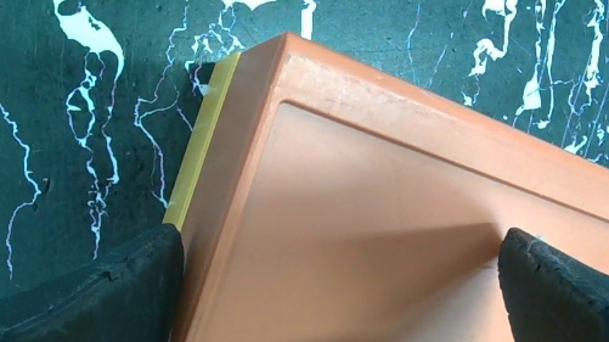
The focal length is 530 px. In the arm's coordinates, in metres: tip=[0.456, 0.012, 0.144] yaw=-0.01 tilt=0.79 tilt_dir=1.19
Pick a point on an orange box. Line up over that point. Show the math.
Orange box: pixel (389, 192)
Going straight down, the gripper lands at: (339, 235)
Offset right in the picture ≈ 0.008 m
Offset up in the picture ≈ 0.015 m
Picture right, in the arm's axes = (cos(yaw), sin(yaw)) = (cos(-0.01), sin(-0.01)) = (1.000, -0.010)
Picture up, in the arm's axes = (-sin(yaw), cos(yaw)) = (0.010, 1.000)
Move = offset right × picture right + offset up × picture up = 0.008 × (1.000, -0.010) + 0.015 × (0.010, 1.000) = (0.008, 0.015) m
New position = tip + move = (0.456, 0.012) + (0.008, 0.015) = (0.464, 0.027) m
Length of the move = √(0.008² + 0.015²) = 0.017 m
Lined up already (within 0.02 m)? 0.017 < 0.02, so yes
